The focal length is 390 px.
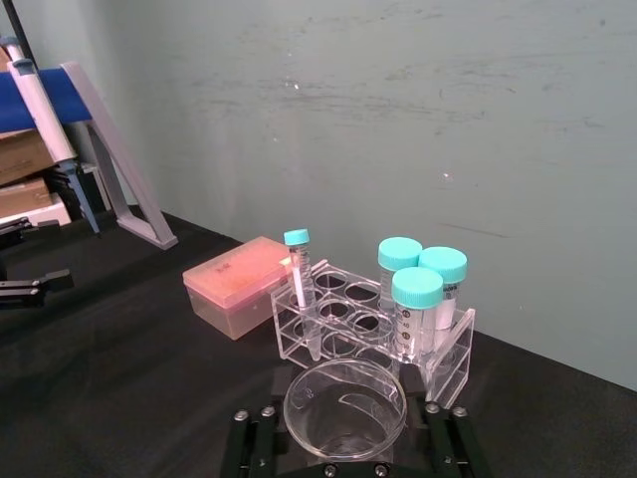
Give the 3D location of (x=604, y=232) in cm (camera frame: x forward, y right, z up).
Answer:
(53.1, 39.2, 1.0)

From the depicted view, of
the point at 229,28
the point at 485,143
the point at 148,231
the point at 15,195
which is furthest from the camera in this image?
the point at 15,195

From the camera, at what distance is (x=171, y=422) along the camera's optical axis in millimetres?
329

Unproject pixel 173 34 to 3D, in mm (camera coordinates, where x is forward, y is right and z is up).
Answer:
(987, -366, 522)

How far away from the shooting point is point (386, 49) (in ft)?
2.070

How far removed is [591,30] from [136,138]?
1316mm

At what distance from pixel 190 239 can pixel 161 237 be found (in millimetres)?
46

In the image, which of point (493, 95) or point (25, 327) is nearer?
point (25, 327)

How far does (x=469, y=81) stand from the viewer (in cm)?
56.7

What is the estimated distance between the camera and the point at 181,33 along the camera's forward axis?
3.161 feet

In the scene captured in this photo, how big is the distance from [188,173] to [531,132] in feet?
3.199

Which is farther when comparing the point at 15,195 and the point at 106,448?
the point at 15,195

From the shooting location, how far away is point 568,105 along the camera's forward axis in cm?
50.1

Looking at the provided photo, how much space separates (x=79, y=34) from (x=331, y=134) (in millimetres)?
1126

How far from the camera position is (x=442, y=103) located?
0.606 m

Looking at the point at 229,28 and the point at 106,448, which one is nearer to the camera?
the point at 106,448

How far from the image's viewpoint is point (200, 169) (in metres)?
1.159

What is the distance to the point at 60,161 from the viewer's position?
1.613 feet

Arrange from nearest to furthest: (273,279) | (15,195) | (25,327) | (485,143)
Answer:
(273,279)
(25,327)
(485,143)
(15,195)

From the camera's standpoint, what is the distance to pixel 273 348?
39.6 centimetres

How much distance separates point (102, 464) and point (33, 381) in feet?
0.474

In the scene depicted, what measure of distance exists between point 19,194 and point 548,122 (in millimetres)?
1757

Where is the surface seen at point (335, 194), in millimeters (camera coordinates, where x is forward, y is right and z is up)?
(833, 38, 96)
